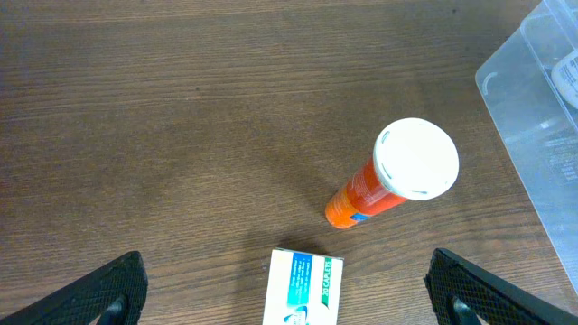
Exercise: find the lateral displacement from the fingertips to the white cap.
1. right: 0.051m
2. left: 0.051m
1
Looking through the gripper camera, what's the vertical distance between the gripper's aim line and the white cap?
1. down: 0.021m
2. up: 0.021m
2
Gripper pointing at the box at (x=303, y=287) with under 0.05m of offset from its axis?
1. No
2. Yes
1
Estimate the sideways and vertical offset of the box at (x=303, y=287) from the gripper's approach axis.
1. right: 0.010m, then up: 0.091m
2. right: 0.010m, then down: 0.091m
2
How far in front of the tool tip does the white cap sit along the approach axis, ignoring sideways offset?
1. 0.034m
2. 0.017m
1
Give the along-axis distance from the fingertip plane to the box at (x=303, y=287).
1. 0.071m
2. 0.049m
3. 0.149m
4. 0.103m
1
